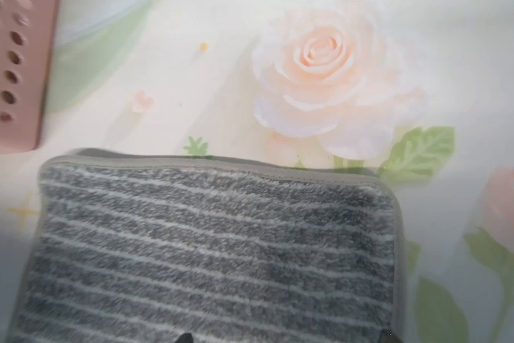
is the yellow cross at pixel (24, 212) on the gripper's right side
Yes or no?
No.
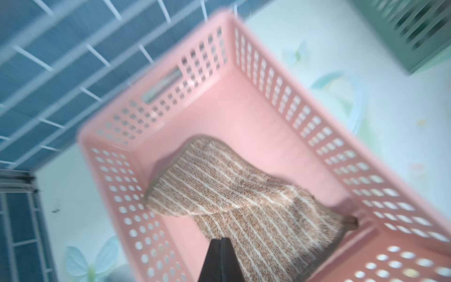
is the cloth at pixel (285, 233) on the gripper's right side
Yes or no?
Yes.
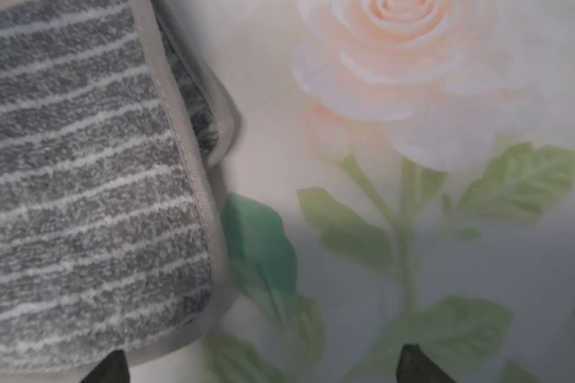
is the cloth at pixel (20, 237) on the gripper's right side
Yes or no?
No.
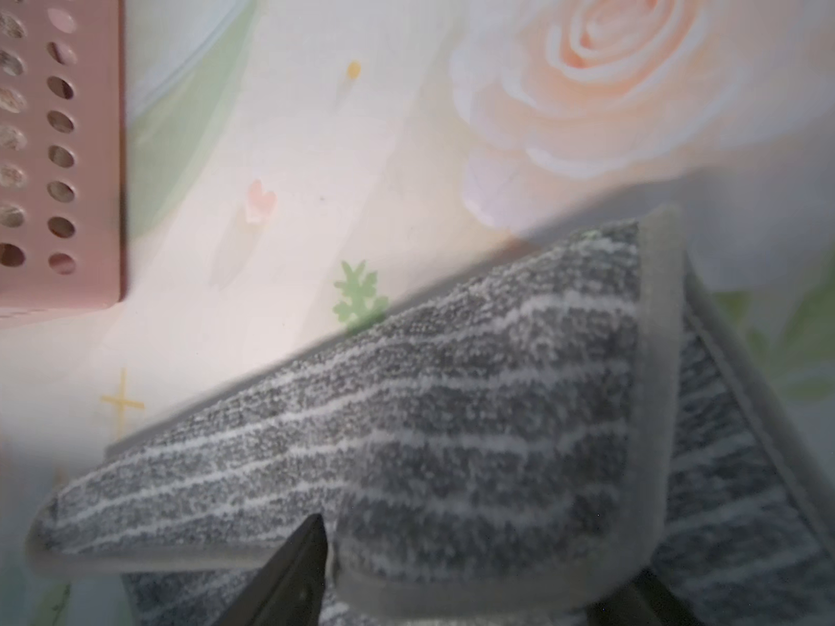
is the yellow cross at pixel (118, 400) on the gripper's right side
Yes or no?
No.
